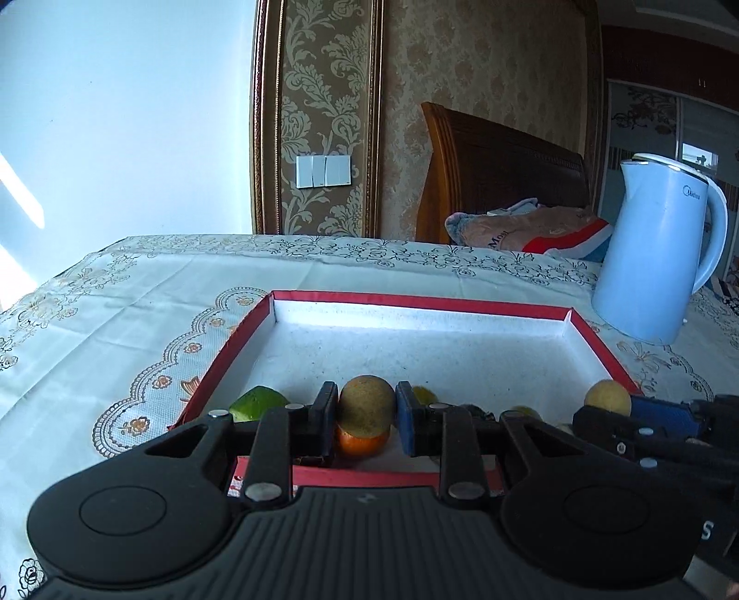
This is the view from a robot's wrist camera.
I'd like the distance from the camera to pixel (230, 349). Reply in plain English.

254 mm from the camera.

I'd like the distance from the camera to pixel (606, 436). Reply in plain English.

122 mm from the camera.

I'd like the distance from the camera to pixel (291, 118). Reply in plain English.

799 mm from the camera.

